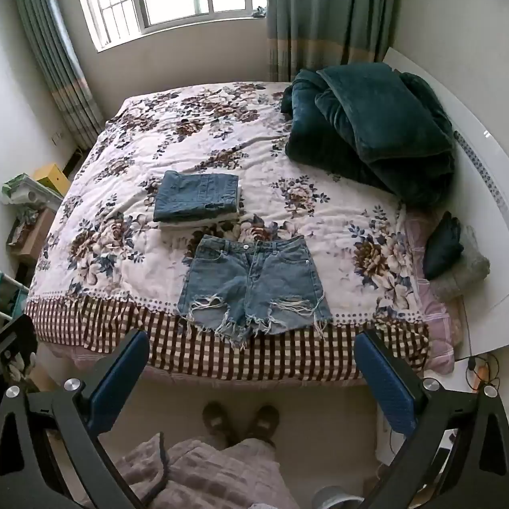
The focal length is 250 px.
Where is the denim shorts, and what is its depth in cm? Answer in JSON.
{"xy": [240, 291], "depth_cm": 80.4}
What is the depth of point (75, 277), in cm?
86.5
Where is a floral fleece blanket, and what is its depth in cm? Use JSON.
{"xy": [109, 274], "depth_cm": 86.4}
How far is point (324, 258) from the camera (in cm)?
86.1
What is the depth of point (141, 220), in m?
0.97
